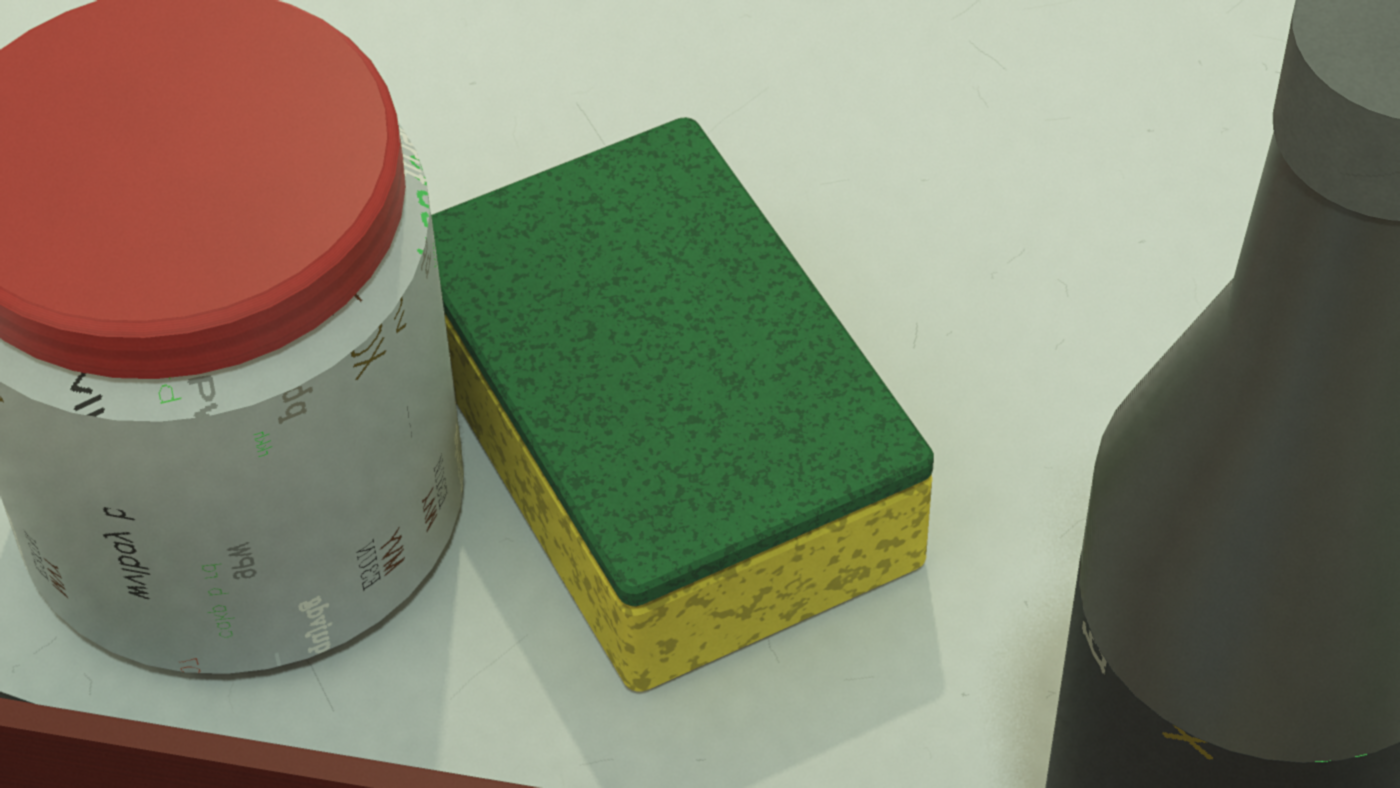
In the actual world, the sponge at (675, 403) is how far from the jar at (217, 334)? Report lengths in cm.
Answer:
10.4 cm
In the actual world, the spot at (1063, 768) is how far from the spot at (1288, 295)? Report lengths in cm.
Answer:
12.3 cm
In the actual world, the spot at (337, 557) is how far from the spot at (225, 370)? Report lengths in cm.
Answer:
5.8 cm
